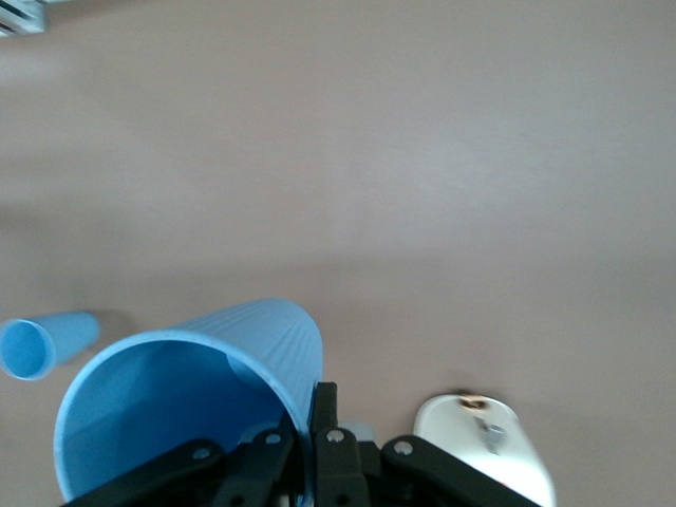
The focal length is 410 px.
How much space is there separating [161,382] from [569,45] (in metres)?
0.602

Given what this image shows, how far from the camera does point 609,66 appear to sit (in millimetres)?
517

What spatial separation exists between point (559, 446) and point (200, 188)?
639 millimetres

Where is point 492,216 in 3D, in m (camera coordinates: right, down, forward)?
(0.207, -0.053, 0.555)

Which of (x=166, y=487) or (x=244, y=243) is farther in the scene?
(x=244, y=243)

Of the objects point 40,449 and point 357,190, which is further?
point 40,449

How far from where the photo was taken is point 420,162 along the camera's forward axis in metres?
0.558

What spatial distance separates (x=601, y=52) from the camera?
0.516 meters

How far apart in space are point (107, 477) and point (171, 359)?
52 millimetres

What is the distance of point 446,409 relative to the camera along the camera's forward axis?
0.546 m

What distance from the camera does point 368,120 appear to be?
0.560m

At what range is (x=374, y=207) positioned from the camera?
1.879 feet

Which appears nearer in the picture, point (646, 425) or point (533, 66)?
point (533, 66)

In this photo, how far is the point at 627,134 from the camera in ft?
1.717

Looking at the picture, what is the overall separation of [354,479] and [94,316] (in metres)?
0.679

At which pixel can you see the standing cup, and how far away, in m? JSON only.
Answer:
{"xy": [41, 348], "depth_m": 0.586}

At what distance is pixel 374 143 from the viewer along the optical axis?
0.563m

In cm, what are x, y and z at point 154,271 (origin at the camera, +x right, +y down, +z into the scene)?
(-28.4, 2.6, 62.2)
